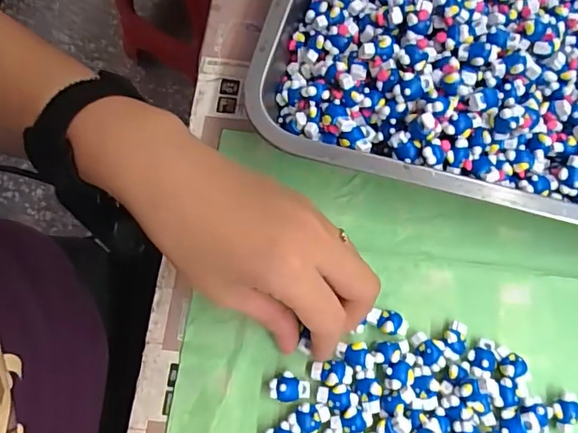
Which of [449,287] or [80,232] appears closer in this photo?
[449,287]

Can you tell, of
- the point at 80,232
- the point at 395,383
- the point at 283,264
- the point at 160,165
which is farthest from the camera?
the point at 80,232

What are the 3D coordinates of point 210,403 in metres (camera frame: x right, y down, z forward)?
(-0.043, 0.102, 0.264)

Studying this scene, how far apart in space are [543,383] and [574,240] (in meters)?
0.09

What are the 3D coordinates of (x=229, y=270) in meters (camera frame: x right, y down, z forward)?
(-0.026, 0.024, 0.219)

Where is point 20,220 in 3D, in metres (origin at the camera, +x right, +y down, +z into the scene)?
(-0.211, 0.003, 0.390)

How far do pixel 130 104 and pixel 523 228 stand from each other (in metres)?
0.24

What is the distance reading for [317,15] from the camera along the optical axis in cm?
29.3

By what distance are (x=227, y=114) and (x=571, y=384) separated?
26.5 centimetres

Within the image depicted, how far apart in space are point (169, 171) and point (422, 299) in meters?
0.16

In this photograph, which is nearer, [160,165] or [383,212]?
[160,165]

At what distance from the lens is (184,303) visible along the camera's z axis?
283mm

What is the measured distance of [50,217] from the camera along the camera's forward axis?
0.39 metres

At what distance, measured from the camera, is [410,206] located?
0.979 feet

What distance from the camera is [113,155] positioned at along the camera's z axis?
23.8 cm

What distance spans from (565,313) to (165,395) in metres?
0.23

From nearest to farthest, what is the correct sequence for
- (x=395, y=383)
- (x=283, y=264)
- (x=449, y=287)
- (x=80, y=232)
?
(x=283, y=264) → (x=395, y=383) → (x=449, y=287) → (x=80, y=232)

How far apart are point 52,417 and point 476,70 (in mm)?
307

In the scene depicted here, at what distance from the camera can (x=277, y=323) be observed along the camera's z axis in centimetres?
25.6

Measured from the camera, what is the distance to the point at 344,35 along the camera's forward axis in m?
0.28

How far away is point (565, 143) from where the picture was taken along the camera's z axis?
0.28 meters

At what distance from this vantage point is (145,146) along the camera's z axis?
0.24 meters
